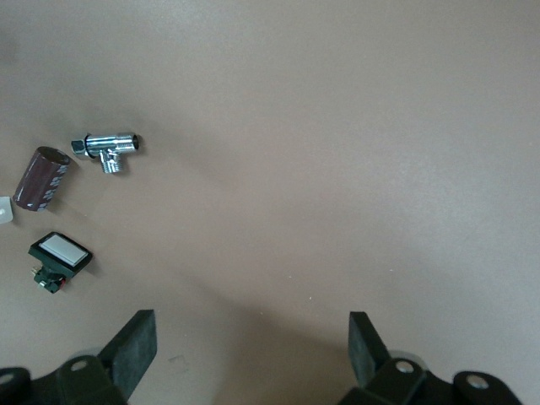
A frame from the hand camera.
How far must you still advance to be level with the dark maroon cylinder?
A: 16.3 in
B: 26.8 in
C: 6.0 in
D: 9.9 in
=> C
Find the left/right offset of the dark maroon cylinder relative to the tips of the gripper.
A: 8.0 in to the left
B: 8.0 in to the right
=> A
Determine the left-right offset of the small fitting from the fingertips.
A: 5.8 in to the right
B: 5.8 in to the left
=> B
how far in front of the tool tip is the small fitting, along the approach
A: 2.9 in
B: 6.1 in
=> B
